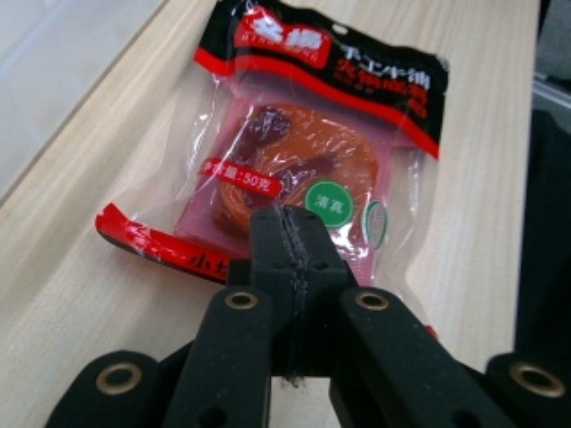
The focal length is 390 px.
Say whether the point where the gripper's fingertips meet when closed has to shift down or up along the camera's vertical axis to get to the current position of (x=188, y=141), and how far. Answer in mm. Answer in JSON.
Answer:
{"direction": "up", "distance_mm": 38}

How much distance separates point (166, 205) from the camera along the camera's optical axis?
0.14m

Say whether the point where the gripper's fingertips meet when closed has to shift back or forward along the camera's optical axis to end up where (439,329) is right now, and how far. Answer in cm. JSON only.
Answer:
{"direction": "forward", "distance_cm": 3.5}

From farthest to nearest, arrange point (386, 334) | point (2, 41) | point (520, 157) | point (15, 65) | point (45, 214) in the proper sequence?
point (520, 157) → point (2, 41) → point (45, 214) → point (15, 65) → point (386, 334)

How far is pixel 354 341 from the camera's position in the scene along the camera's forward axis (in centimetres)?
6.5

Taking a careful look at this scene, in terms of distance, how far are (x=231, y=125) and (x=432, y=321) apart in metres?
0.11

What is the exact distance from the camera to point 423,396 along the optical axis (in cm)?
5.1

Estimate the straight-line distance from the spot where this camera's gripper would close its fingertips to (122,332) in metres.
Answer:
0.06

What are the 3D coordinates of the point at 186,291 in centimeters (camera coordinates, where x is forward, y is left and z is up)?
(13.4, 3.5, -2.7)

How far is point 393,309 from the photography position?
7.0cm

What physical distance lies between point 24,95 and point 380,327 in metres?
0.12

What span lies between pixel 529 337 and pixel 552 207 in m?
0.09

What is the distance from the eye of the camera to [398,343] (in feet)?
0.20

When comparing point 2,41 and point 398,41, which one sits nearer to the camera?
point 2,41

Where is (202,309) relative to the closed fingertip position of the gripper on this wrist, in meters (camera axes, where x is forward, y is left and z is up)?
(0.019, 0.027, -0.026)

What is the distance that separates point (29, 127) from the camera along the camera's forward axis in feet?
0.40

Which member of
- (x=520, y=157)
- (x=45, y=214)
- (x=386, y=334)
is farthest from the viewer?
(x=520, y=157)

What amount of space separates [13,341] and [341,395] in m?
0.10

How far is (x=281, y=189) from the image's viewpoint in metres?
0.12

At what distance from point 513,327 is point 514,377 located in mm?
111

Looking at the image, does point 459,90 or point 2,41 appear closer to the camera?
point 2,41

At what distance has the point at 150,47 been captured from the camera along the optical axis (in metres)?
0.18

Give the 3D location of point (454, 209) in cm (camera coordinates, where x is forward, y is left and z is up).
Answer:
(17.5, -7.2, 0.2)

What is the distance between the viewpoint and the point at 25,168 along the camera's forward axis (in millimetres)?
137

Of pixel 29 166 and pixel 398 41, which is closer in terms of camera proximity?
pixel 29 166

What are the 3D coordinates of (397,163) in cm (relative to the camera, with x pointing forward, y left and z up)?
(17.2, -4.7, 2.2)

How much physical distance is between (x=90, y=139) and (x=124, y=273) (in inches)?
2.31
